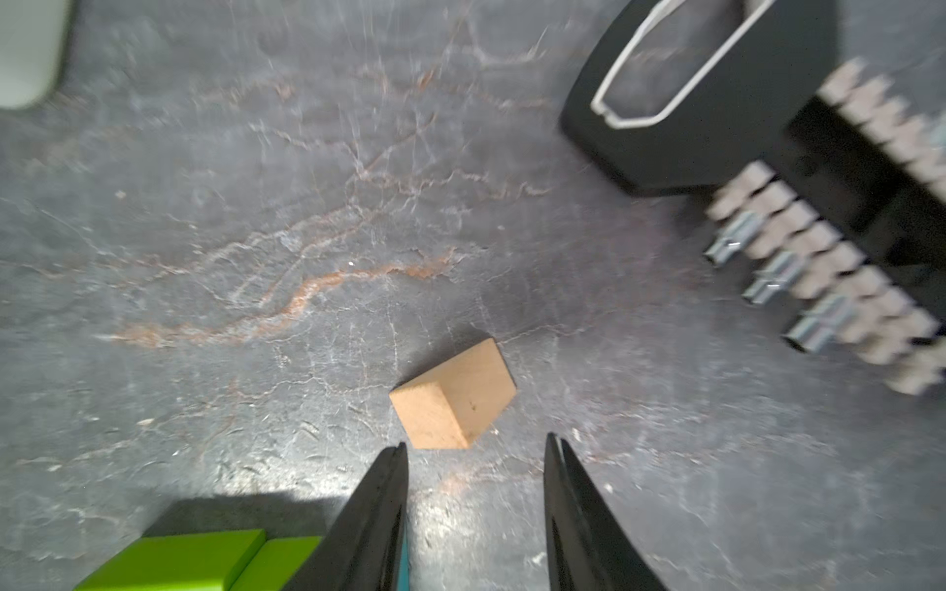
[request] what in-plane offset gets the end effector aligned with the black bit holder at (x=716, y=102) in the wrist cam view
Options: right by 11 centimetres and up by 9 centimetres | left by 11 centimetres and down by 9 centimetres | right by 11 centimetres and down by 9 centimetres | left by 11 centimetres and up by 9 centimetres
[reply] right by 11 centimetres and up by 9 centimetres
[request] What's the approach-axis offset to the tan prism from the fingertips?
Options: 4 centimetres | 2 centimetres
[reply] 4 centimetres
[request] 14 centimetres forward along the gripper axis — would that still leave it short of the black bit holder?
Options: No | Yes
[reply] No
